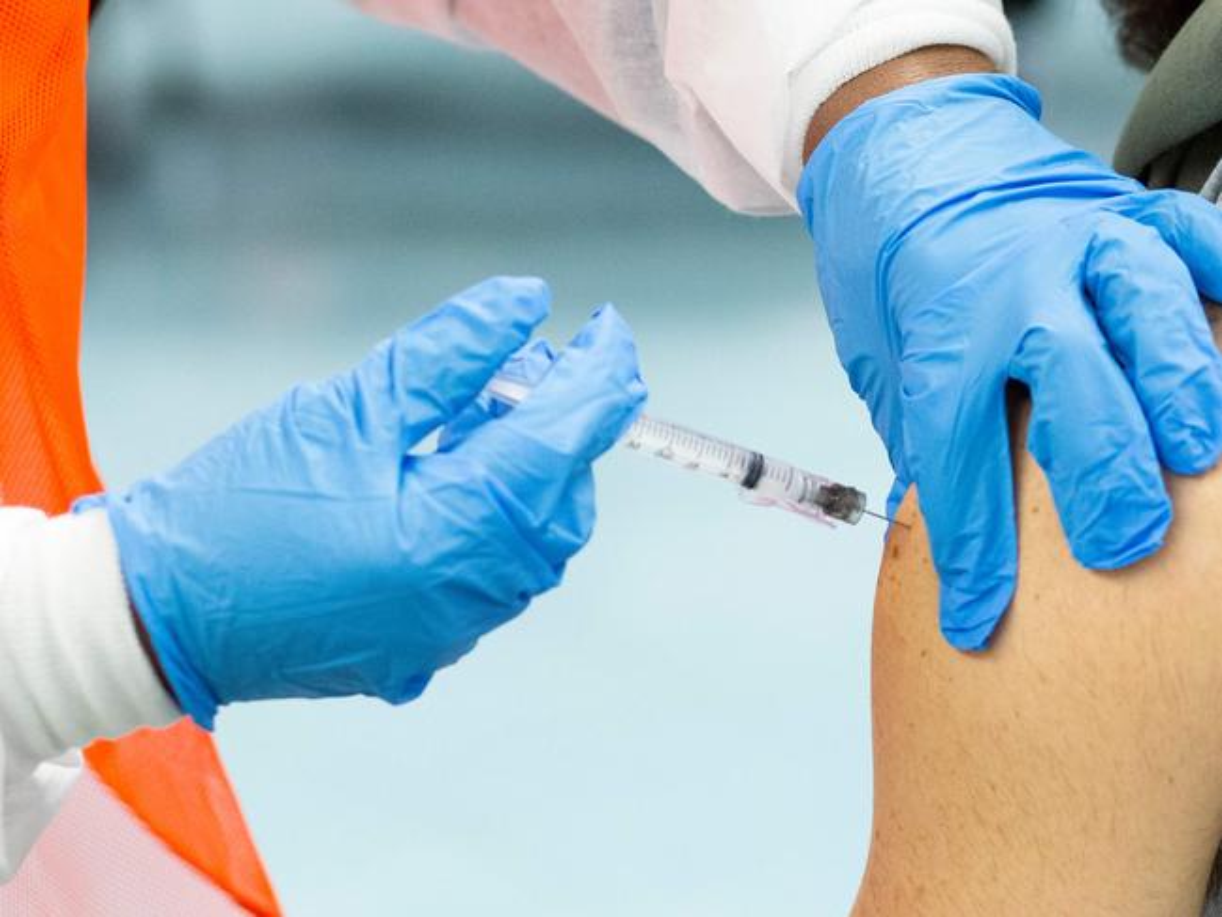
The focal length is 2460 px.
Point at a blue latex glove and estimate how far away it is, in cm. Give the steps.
Pixel: (375, 513)
Opposite edges: (153, 644), (635, 354)
Span in pixels = √((635 - 153)² + (644 - 354)²) = 563 px
Physical span ≈ 12.0 cm
Distance = focal length · physical span / span in pixels = 2460 · 12.0 / 563 = 52.4 cm
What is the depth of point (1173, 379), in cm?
54.1
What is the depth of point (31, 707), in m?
0.52
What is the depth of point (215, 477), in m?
0.53
